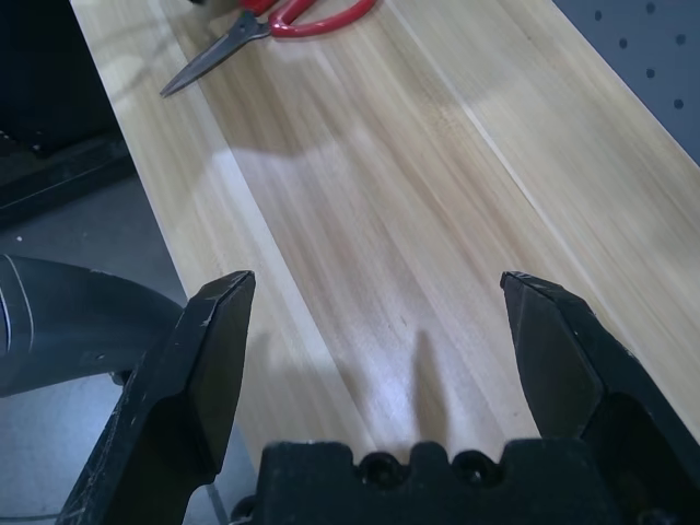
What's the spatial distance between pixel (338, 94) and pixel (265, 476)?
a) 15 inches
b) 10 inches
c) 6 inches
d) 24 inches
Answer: b) 10 inches
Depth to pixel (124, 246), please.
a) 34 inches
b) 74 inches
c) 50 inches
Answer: a) 34 inches
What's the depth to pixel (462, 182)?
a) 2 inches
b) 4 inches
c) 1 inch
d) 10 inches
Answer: d) 10 inches
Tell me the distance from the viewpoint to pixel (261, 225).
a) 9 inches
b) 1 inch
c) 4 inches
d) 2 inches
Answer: a) 9 inches
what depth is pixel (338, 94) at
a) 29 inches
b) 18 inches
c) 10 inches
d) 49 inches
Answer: c) 10 inches
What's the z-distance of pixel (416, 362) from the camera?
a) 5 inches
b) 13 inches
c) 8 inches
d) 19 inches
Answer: c) 8 inches
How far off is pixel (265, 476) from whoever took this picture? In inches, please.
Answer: 2 inches
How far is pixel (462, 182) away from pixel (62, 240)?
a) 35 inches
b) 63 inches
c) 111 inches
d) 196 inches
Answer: a) 35 inches
